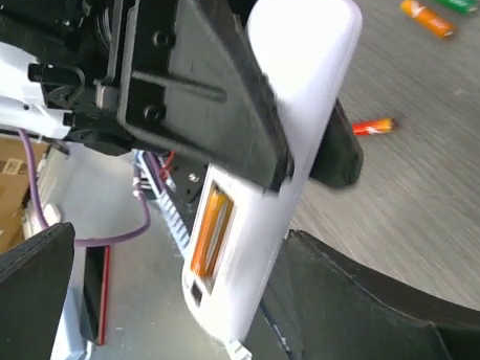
Laterally, the orange battery located at <413, 7> lies away from the gripper tips by 16.1 cm to the right.
Looking down the gripper's axis, the fingertips are behind the orange battery located at <413, 7> by 19.6 cm.
